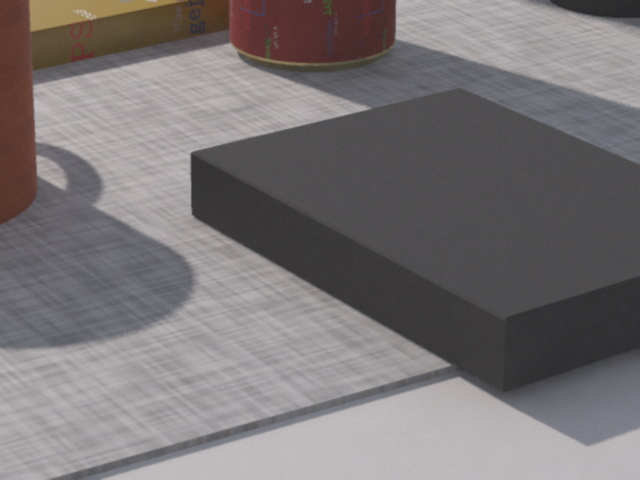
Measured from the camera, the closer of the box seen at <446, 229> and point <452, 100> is the box seen at <446, 229>.
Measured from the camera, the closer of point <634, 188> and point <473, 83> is point <634, 188>.
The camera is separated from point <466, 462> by sixty-three centimetres.
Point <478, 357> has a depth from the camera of sixty-seven centimetres.
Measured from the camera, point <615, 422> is sixty-five centimetres away.
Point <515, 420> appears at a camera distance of sixty-five centimetres.
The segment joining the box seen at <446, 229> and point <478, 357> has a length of six centimetres.
